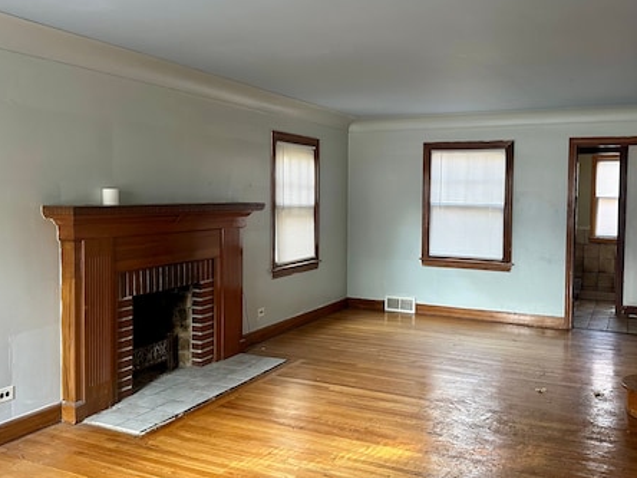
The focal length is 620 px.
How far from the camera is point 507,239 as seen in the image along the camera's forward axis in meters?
7.12

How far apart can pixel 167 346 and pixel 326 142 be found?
128 inches

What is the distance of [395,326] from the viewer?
22.8 feet

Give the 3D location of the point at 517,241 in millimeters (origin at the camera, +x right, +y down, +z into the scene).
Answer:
(2313, 32, 7105)

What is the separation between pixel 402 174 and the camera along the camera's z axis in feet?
25.2

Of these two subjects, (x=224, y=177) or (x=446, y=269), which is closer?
(x=224, y=177)

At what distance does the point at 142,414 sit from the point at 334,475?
152cm

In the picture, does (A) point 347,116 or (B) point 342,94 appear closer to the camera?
(B) point 342,94

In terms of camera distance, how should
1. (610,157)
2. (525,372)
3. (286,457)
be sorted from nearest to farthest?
(286,457) → (525,372) → (610,157)

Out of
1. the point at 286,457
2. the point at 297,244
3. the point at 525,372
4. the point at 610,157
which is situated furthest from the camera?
the point at 610,157

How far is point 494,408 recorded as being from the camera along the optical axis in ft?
14.1

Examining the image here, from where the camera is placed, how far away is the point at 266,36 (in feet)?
12.4

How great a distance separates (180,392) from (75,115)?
6.86 feet

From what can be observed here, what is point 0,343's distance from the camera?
371 cm

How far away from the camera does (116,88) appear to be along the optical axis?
4441mm

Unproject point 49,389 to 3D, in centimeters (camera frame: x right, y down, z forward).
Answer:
(-172, 96, 403)

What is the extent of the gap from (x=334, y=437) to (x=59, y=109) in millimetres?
2707

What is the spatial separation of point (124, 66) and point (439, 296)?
468cm

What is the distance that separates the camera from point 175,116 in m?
5.03

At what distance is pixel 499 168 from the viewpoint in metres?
7.16

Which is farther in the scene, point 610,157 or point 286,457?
point 610,157

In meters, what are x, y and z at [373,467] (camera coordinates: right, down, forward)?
(0.30, 1.25, 3.41)

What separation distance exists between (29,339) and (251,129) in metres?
2.92
